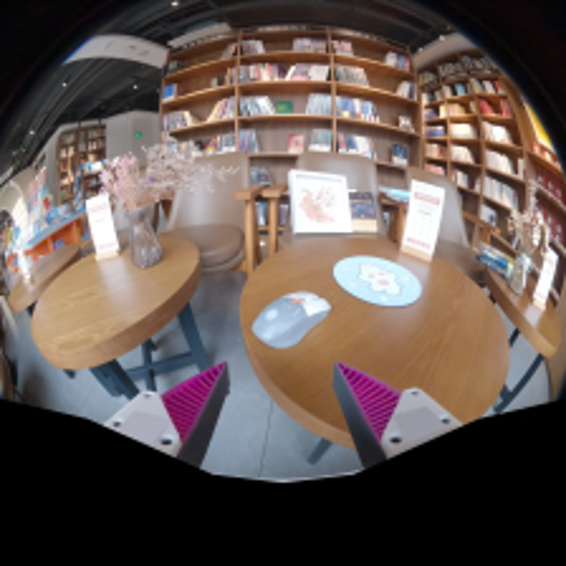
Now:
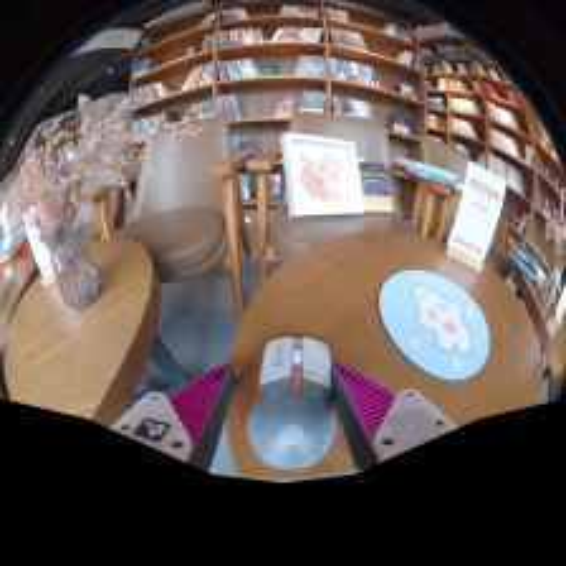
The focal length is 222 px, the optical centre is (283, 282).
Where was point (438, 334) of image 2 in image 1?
[371, 284]
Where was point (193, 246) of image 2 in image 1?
[220, 249]
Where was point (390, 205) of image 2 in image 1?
[375, 227]
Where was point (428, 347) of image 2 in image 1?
[361, 288]
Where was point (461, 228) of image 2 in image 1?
[411, 230]
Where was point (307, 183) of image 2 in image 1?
[306, 208]
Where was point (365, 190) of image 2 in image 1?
[353, 214]
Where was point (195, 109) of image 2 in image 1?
[219, 141]
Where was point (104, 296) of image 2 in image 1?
[164, 262]
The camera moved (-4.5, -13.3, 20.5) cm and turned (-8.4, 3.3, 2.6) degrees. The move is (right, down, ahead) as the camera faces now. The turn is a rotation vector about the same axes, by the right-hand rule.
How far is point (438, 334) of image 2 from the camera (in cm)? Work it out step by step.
Match in image 1: (371, 284)
Lens distortion: too large to triangulate
Depth by eye: about 22.4 cm
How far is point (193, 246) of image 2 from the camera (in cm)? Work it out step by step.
Match in image 1: (220, 249)
Lens distortion: too large to triangulate
Depth by eye: about 58.1 cm
